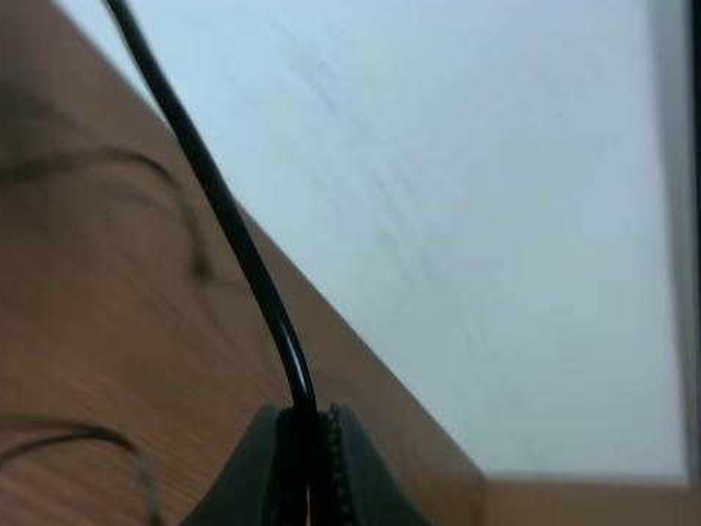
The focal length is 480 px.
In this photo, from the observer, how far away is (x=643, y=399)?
700 millimetres

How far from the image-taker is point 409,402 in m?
0.79

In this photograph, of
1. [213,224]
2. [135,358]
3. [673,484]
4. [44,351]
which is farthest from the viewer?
[673,484]

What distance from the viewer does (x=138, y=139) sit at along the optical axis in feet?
1.25

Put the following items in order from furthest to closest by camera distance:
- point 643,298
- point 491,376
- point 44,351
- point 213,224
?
1. point 491,376
2. point 643,298
3. point 213,224
4. point 44,351

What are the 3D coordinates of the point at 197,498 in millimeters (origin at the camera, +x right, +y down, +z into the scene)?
(-123, 189, 369)

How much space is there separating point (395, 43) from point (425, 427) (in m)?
0.67

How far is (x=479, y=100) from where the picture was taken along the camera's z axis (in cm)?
36.4

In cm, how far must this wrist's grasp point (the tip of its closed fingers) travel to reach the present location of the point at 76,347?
27.1

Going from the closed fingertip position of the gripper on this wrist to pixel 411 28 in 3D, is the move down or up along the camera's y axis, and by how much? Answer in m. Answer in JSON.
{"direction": "up", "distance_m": 0.194}

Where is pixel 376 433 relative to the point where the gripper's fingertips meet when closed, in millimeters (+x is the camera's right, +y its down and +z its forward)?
(43, 202, 567)

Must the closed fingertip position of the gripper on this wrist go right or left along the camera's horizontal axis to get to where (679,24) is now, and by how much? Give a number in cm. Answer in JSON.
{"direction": "right", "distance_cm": 21.4}

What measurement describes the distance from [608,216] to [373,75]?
0.815ft

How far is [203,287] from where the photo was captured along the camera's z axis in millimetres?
420

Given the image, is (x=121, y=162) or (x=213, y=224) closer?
(x=121, y=162)

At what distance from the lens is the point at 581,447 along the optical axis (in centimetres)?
86.3

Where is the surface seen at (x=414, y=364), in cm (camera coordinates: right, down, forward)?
(9.1, 14.8, 70.1)

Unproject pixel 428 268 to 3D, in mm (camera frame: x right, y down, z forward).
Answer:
(83, 6, 524)

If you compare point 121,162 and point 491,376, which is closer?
point 121,162

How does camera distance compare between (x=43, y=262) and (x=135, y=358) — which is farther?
(x=135, y=358)

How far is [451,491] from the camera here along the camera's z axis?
891mm

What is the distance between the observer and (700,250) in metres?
0.46

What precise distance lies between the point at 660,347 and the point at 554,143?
35.0cm

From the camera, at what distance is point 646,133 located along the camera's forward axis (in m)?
0.37

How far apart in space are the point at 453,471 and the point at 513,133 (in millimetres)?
723

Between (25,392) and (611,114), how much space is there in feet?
1.44

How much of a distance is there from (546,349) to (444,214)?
28.1 cm
